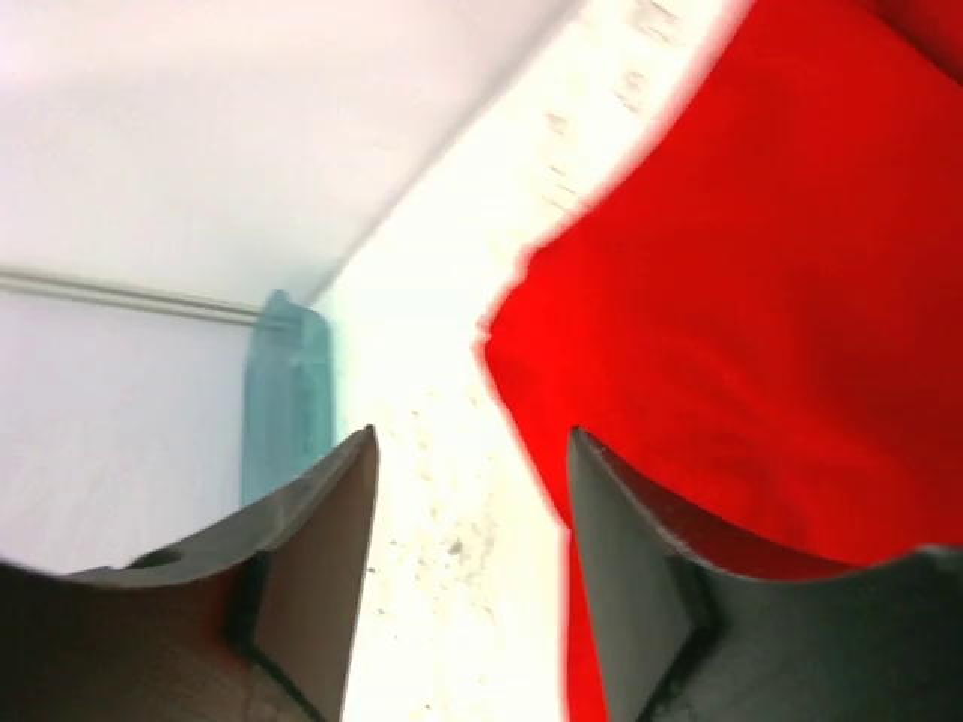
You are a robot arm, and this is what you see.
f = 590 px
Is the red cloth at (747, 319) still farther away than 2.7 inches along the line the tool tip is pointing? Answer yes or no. No
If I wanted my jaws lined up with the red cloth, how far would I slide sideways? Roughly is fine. Right by 3 inches
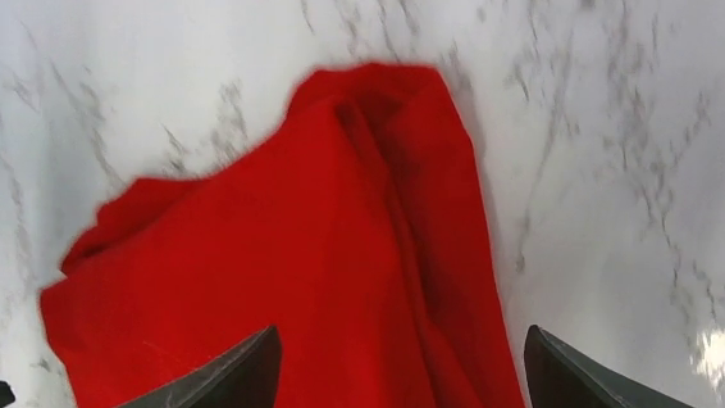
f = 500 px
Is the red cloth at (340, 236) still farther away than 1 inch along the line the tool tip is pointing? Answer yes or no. Yes
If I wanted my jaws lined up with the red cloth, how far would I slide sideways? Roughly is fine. Left by 1 inch
